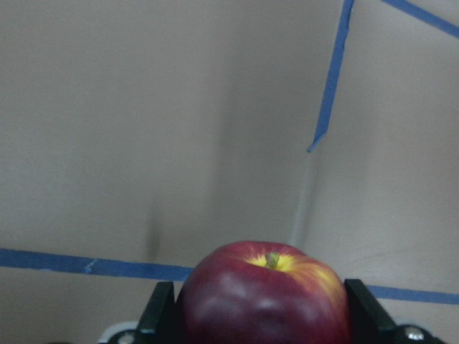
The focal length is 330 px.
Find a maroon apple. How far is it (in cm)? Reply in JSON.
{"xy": [254, 292], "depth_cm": 13.2}
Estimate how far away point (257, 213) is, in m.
0.23
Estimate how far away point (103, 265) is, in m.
0.20
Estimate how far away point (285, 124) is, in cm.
23.9
